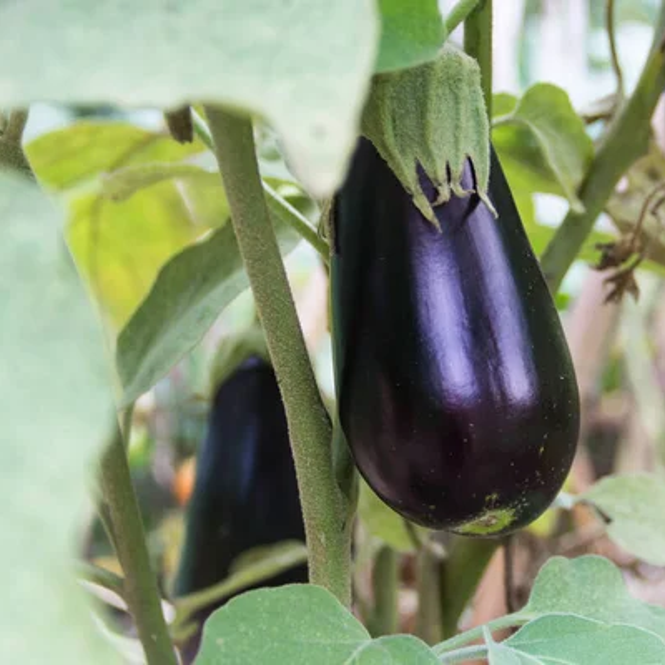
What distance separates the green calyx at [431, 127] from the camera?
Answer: 589 mm
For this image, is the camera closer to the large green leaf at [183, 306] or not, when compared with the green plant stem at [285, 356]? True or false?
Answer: False
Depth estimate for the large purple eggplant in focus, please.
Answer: 585 mm
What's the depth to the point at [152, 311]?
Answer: 763 mm
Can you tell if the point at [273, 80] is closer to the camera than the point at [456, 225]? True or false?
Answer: True
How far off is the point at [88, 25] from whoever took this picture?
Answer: 428 mm
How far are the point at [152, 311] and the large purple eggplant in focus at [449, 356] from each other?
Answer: 231 mm
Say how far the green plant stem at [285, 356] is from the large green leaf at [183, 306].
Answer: 180 mm
